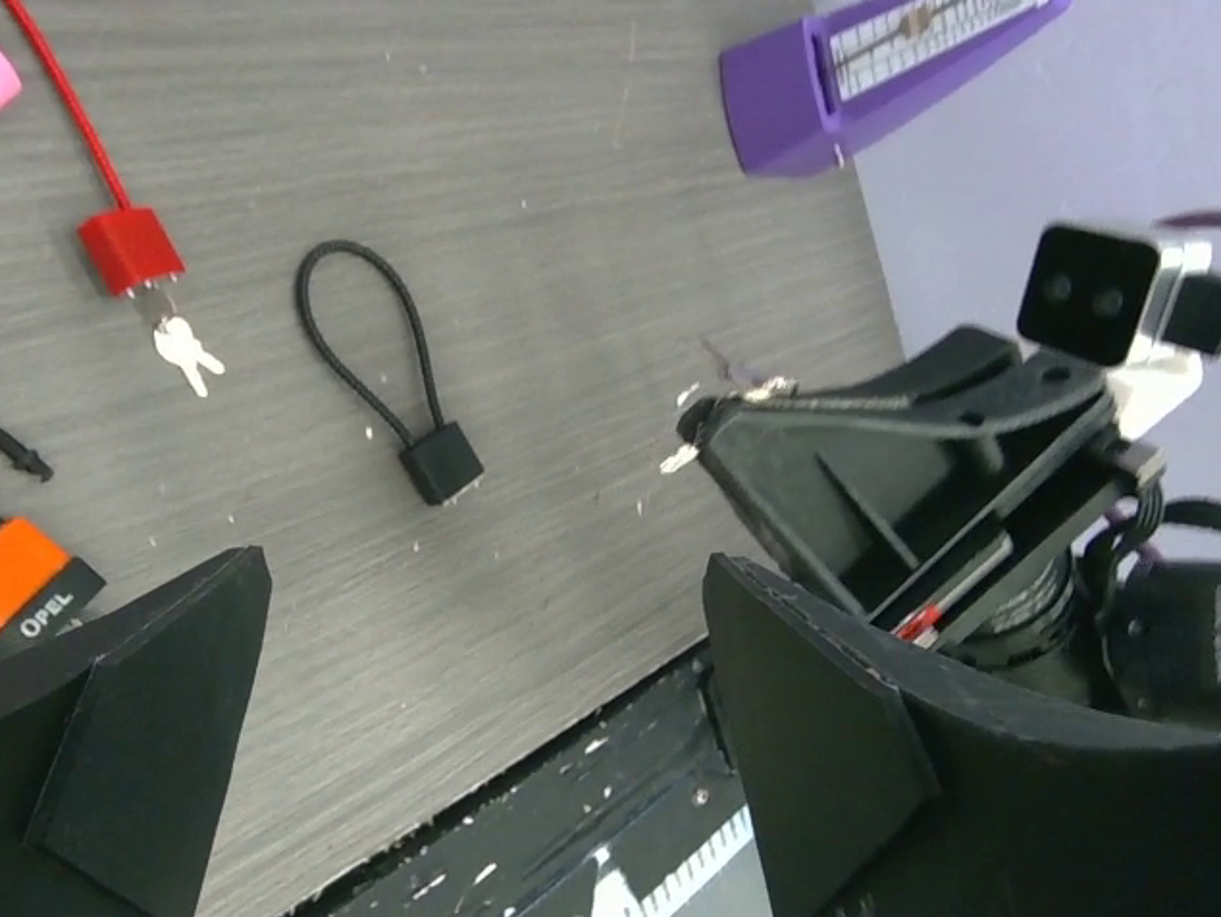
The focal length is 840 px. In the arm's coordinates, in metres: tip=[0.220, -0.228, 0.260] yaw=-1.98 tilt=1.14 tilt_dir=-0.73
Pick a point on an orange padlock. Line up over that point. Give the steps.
Orange padlock: at (20, 588)
Spot straight below the gripper: (152, 589)
Gap right in the picture ≈ -0.051 m
Gap up in the picture ≈ -0.001 m
Picture right, in the arm's axes = (cos(yaw), sin(yaw)) = (cos(-1.98), sin(-1.98)) = (-0.398, -0.917)
Picture up, in the arm's axes = (-sin(yaw), cos(yaw)) = (0.917, -0.398)
Move = gap right * picture right + gap up * picture up = -0.051 * (-0.398, -0.917) + (-0.001) * (0.917, -0.398) = (0.019, 0.047) m
Target = tip + move = (0.220, -0.228) + (0.019, 0.047) = (0.239, -0.181) m
Distance to move = sqrt(0.019^2 + 0.047^2) = 0.051 m
Lined up already (within 0.02 m)? 0.051 >= 0.02, so no
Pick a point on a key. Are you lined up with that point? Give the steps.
Key: at (178, 347)
Spot straight below the gripper: (152, 589)
Gap right in the picture ≈ 0.003 m
Gap up in the picture ≈ 0.104 m
Picture right, in the arm's axes = (cos(yaw), sin(yaw)) = (cos(-1.98), sin(-1.98)) = (-0.398, -0.917)
Picture up, in the arm's axes = (-sin(yaw), cos(yaw)) = (0.917, -0.398)
Move = gap right * picture right + gap up * picture up = 0.003 * (-0.398, -0.917) + 0.104 * (0.917, -0.398) = (0.094, -0.044) m
Target = tip + move = (0.220, -0.228) + (0.094, -0.044) = (0.314, -0.272) m
Distance to move = sqrt(0.094^2 + (-0.044)^2) = 0.104 m
Lined up (within 0.02 m)? 0.104 >= 0.02, so no
